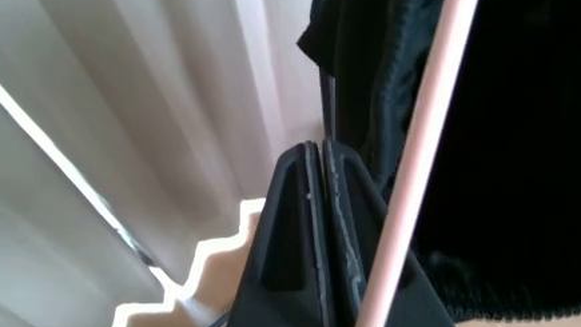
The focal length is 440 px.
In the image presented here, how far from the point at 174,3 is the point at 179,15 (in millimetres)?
24

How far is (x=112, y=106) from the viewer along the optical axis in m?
0.773

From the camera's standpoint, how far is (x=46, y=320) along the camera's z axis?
3.143ft

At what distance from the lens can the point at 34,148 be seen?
0.720 metres

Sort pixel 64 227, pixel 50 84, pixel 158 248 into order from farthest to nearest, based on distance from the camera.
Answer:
pixel 158 248, pixel 64 227, pixel 50 84

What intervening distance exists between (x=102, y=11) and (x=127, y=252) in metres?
0.567

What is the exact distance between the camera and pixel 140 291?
1124 millimetres

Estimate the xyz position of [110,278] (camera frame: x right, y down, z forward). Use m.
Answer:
(-0.428, 0.274, 1.017)

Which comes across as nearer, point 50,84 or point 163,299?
point 50,84

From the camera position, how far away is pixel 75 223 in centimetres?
86.2

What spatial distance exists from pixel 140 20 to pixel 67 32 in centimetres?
11.7

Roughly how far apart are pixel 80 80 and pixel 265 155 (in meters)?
0.530

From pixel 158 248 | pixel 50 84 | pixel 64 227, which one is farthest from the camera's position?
pixel 158 248

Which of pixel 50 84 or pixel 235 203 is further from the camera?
pixel 235 203

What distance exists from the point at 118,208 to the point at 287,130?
0.468 meters

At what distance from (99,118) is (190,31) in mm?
224

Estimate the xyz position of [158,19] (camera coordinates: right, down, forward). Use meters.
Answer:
(-0.222, -0.243, 0.737)

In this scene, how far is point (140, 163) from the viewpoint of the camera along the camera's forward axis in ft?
2.913

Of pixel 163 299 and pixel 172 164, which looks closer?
pixel 172 164

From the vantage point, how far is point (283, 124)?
1.130 metres

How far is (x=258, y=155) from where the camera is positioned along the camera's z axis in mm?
1129

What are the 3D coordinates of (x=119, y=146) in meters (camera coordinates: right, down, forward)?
(-0.327, -0.033, 0.830)

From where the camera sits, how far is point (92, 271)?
3.178 ft
